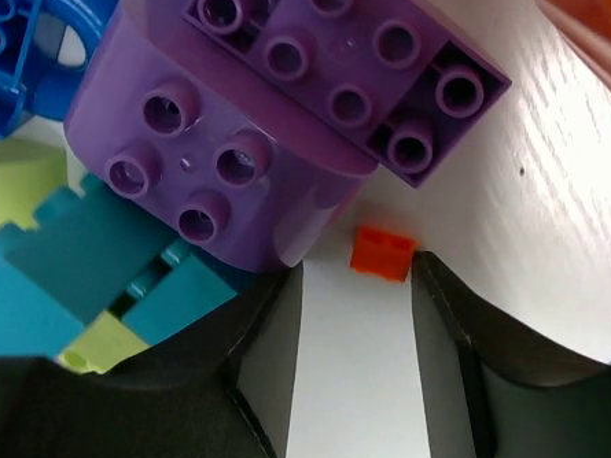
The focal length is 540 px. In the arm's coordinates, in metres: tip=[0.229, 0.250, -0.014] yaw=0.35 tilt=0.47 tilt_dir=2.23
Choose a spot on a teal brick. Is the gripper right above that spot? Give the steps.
Teal brick: pixel (67, 276)
Spot straight below the gripper: (355, 264)
Offset right in the image ≈ -0.043 m
Offset up in the image ≈ 0.027 m, ignoring height (the point only appears below the landing spot because of the viewpoint)
Image right, in the arm's axes = (cos(yaw), sin(yaw)) = (cos(0.35), sin(0.35)) = (0.939, 0.343)
Image up, in the arm's axes = (-sin(yaw), cos(yaw)) = (-0.343, 0.939)
Move = offset right * image right + offset up * image up = -0.043 * (0.939, 0.343) + 0.027 * (-0.343, 0.939) = (-0.050, 0.011) m
New position = tip + move = (0.229, 0.250) + (-0.050, 0.011) = (0.179, 0.261) m
Length of the move = sqrt((-0.050)^2 + 0.011^2) = 0.051 m
Lined up (within 0.02 m)? 0.051 >= 0.02, so no
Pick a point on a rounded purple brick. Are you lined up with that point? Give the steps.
Rounded purple brick: pixel (212, 159)
Spot straight below the gripper: (355, 264)
Offset right in the image ≈ -0.023 m
Offset up in the image ≈ 0.043 m
Image right, in the arm's axes = (cos(yaw), sin(yaw)) = (cos(0.35), sin(0.35)) = (0.939, 0.343)
Image up, in the arm's axes = (-sin(yaw), cos(yaw)) = (-0.343, 0.939)
Move = offset right * image right + offset up * image up = -0.023 * (0.939, 0.343) + 0.043 * (-0.343, 0.939) = (-0.036, 0.032) m
New position = tip + move = (0.229, 0.250) + (-0.036, 0.032) = (0.193, 0.282) m
Length of the move = sqrt((-0.036)^2 + 0.032^2) = 0.048 m
Lined up (within 0.02 m)? 0.048 >= 0.02, so no
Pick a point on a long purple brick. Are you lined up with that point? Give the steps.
Long purple brick: pixel (349, 56)
Spot straight below the gripper: (355, 264)
Offset right in the image ≈ 0.002 m
Offset up in the image ≈ 0.060 m
Image right, in the arm's axes = (cos(yaw), sin(yaw)) = (cos(0.35), sin(0.35)) = (0.939, 0.343)
Image up, in the arm's axes = (-sin(yaw), cos(yaw)) = (-0.343, 0.939)
Move = offset right * image right + offset up * image up = 0.002 * (0.939, 0.343) + 0.060 * (-0.343, 0.939) = (-0.019, 0.057) m
New position = tip + move = (0.229, 0.250) + (-0.019, 0.057) = (0.210, 0.307) m
Length of the move = sqrt((-0.019)^2 + 0.057^2) = 0.060 m
Lined up (within 0.02 m)? 0.060 >= 0.02, so no
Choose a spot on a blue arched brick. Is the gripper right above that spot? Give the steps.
Blue arched brick: pixel (6, 30)
Spot straight below the gripper: (355, 264)
Offset right in the image ≈ -0.079 m
Offset up in the image ≈ 0.064 m
Image right, in the arm's axes = (cos(yaw), sin(yaw)) = (cos(0.35), sin(0.35)) = (0.939, 0.343)
Image up, in the arm's axes = (-sin(yaw), cos(yaw)) = (-0.343, 0.939)
Move = offset right * image right + offset up * image up = -0.079 * (0.939, 0.343) + 0.064 * (-0.343, 0.939) = (-0.096, 0.033) m
New position = tip + move = (0.229, 0.250) + (-0.096, 0.033) = (0.133, 0.283) m
Length of the move = sqrt((-0.096)^2 + 0.033^2) = 0.102 m
Lined up (within 0.02 m)? 0.102 >= 0.02, so no
